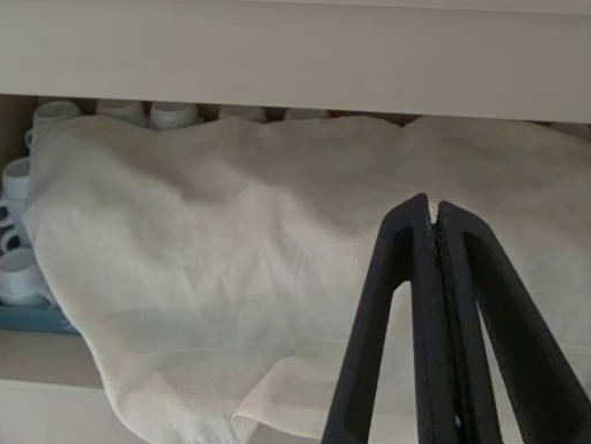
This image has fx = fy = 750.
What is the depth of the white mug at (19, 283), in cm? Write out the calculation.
Real size ≈ 7.5 cm
Edge pixels: (6, 253), (29, 306)
Size in pixels = √((29 − 6)² + (306 − 253)²) = 58 px
Distance = focal length × real size ÷ size in pixels = 750 × 7.5 ÷ 58 = 97.0 cm
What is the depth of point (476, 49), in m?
0.582
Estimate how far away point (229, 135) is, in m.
0.935
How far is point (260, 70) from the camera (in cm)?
61.7
